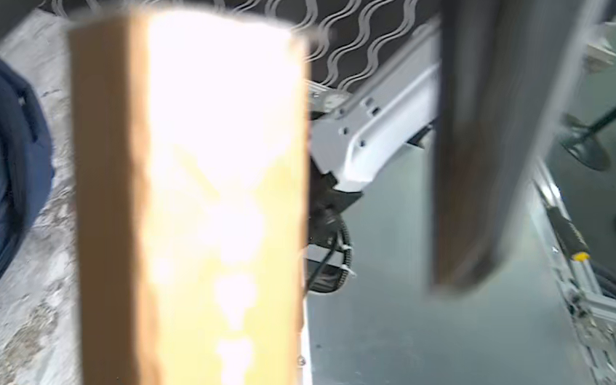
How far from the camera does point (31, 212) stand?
0.392 m

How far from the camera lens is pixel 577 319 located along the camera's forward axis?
75.1cm

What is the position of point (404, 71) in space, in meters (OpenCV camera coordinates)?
(0.078, -0.100, 0.476)

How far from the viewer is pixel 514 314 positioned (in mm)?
701

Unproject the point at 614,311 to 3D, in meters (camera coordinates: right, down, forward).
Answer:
(0.392, 0.152, 0.759)

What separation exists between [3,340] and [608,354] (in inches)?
28.75

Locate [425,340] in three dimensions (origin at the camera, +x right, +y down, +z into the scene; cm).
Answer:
(12.6, 16.0, 60.0)

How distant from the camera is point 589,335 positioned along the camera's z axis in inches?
29.04

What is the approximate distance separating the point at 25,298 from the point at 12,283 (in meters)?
0.018

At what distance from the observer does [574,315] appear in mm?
753

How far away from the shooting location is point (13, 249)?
371 millimetres

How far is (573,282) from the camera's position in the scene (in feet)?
2.544

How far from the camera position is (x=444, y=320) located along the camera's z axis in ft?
2.074

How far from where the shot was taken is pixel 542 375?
66.6 cm
